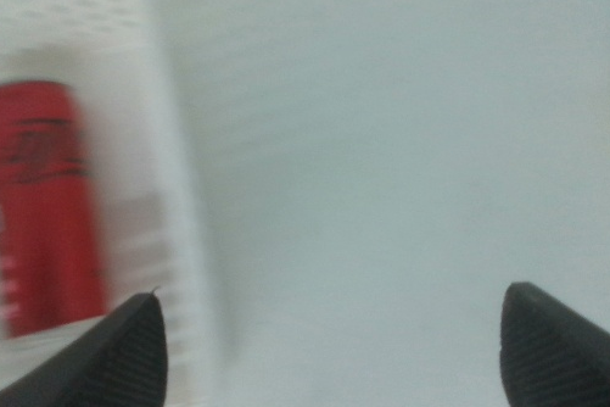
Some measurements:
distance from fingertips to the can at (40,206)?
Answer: 0.251 metres from the fingertips.
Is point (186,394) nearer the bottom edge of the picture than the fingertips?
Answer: Yes.
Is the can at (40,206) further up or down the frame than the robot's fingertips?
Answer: In the frame, the can at (40,206) appears further up.
